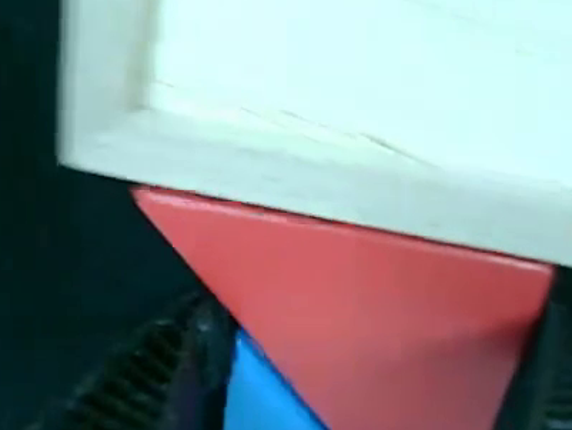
From the camera's viewpoint, the farther of pixel (514, 110) and the red triangle @ (401, 353) is the red triangle @ (401, 353).
From the camera's viewpoint, the farther of pixel (491, 152) and pixel (264, 383) is pixel (264, 383).
In the real scene, pixel (304, 307) and the red triangle @ (401, 353) are separated by 2.1 cm, point to point.
The camera sees pixel (304, 307) at a depth of 11.9 cm.
The distance from the camera to pixel (361, 235) is 11.2 cm.
The depth of pixel (33, 77) is 10.7 cm.
In this image, the depth of pixel (308, 357) is roughly 12.4 cm.
